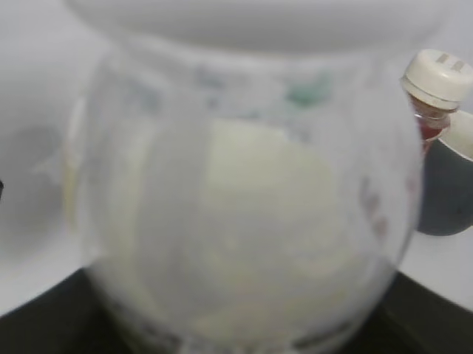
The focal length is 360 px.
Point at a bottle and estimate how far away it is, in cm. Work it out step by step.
Pixel: (437, 80)
Opposite edges: (402, 83), (453, 112)
Apparent size = √((453 - 402)² + (112 - 83)²) = 59 px
Actual size ≈ 2.8 cm
Distance = focal length × actual size / apparent size = 360 × 2.8 / 59 = 17.1 cm
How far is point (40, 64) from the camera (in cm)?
35.6
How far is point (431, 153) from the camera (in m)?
0.274
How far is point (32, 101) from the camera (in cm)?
32.0
